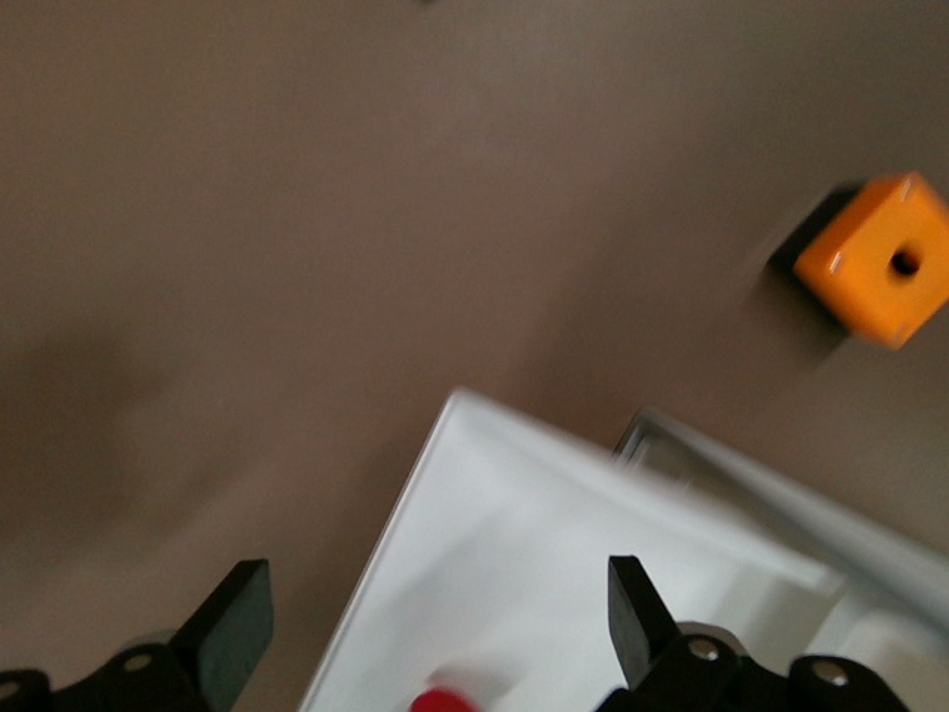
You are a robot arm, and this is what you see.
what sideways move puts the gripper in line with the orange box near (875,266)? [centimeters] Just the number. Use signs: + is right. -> 25.8
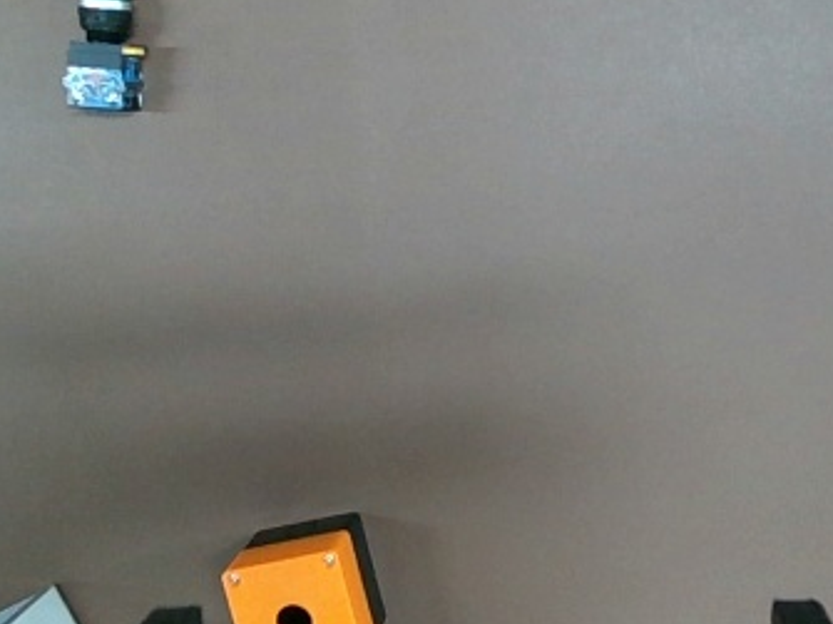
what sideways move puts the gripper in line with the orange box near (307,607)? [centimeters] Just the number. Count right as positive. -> -13.1
